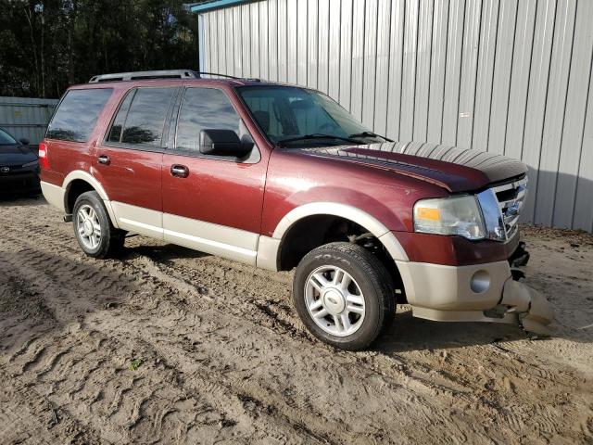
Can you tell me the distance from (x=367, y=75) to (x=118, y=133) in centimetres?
508

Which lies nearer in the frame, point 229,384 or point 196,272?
point 229,384

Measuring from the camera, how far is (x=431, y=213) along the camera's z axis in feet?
9.71

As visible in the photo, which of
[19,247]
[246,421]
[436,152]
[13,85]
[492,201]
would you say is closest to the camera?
[246,421]

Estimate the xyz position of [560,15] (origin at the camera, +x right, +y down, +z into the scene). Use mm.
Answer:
(3590, -2820, 6672)

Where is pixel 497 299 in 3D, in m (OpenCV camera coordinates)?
(1.25, 0.48, 3.05)

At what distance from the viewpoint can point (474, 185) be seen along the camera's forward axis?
9.99 ft

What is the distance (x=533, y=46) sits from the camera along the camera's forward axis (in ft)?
22.7

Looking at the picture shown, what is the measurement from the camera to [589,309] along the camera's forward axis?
4.20 metres

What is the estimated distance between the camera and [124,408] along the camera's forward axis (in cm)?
271

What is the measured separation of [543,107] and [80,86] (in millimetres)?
6161

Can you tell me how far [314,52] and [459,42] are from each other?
2.76 meters

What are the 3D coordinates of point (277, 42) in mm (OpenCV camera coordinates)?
(-374, -3549, 9648)

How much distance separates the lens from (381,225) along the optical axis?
10.2 feet

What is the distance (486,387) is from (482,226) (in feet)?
3.19

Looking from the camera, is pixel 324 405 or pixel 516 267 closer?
pixel 324 405

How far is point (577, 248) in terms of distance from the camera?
6.11 metres

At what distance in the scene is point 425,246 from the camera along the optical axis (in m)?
2.99

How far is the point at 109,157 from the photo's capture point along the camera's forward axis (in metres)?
4.86

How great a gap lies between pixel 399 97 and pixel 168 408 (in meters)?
6.88

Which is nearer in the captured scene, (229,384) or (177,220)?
(229,384)

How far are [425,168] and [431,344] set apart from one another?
50.5 inches

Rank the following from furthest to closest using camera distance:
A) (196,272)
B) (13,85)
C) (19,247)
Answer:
1. (13,85)
2. (19,247)
3. (196,272)
